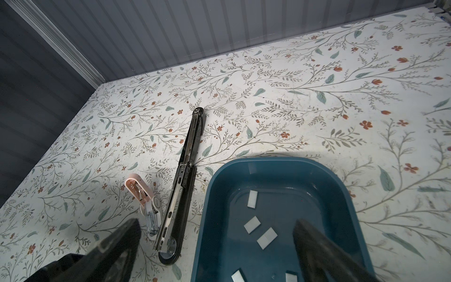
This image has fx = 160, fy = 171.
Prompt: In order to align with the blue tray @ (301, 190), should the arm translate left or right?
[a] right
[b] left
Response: a

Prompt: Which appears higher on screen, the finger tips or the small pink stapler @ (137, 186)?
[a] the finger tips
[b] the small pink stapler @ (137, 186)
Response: b

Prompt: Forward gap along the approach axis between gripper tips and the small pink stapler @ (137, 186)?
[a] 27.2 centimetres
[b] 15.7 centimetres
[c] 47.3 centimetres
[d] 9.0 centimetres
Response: b

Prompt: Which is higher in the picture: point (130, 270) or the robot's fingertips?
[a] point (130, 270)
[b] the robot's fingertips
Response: b

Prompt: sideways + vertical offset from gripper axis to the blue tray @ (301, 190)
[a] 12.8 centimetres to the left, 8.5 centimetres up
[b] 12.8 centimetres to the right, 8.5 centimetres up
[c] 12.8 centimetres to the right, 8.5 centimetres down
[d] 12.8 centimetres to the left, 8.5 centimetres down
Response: c

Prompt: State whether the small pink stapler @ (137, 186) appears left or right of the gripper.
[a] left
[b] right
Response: a

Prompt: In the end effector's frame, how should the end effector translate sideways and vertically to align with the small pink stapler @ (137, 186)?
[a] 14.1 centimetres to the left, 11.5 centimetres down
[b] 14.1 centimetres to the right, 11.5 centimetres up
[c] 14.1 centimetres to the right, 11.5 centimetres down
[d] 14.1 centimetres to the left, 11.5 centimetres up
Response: a

